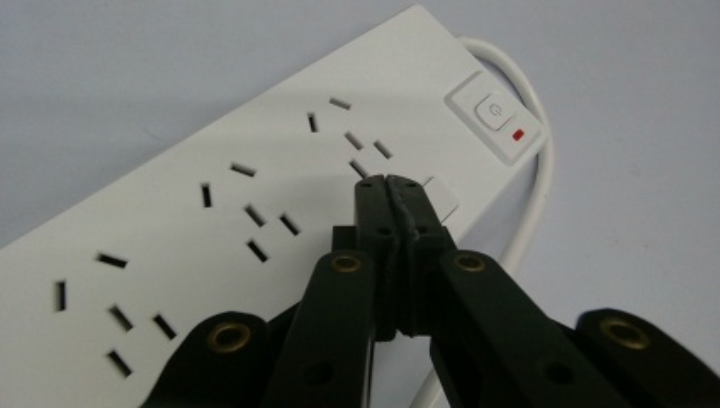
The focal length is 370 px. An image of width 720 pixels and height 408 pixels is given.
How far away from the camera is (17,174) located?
0.407 ft

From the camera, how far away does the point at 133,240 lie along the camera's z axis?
10.3 centimetres

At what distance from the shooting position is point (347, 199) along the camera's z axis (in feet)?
0.41

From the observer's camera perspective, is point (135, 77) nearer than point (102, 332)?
No

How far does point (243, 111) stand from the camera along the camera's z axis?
0.13 metres

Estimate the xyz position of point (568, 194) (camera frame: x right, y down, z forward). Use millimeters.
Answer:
(104, -5, 184)

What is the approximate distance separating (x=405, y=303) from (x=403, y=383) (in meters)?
0.07

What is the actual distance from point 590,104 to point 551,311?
0.13 metres

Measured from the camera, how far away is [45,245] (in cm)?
9.8

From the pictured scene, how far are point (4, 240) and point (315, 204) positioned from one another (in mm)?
99

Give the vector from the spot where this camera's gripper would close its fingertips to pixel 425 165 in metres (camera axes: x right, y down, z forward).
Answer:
(0.014, -0.016, 0.026)

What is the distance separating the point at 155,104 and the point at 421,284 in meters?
0.13

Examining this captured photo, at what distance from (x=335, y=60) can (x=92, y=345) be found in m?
0.12

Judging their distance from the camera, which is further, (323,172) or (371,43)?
(371,43)

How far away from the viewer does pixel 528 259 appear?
164 mm

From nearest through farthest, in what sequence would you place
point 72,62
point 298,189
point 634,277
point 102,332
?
point 102,332, point 298,189, point 72,62, point 634,277

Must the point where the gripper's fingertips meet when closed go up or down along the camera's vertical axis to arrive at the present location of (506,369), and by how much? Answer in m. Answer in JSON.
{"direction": "down", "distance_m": 0.021}

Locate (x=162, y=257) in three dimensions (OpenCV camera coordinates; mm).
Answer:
(-56, 15, 104)

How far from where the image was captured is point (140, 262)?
102mm

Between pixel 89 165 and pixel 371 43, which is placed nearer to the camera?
pixel 89 165

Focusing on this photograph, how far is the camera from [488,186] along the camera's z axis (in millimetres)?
142

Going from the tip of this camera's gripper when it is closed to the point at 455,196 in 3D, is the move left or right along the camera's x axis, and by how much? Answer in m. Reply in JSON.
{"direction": "right", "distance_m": 0.025}

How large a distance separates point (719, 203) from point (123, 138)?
12.05 inches

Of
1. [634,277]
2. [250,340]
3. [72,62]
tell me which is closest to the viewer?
[250,340]

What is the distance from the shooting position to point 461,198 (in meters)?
0.14

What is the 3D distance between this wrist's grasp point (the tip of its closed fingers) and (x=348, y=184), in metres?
0.02

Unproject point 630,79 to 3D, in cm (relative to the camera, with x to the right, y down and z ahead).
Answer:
(17.2, -7.9, 23.2)
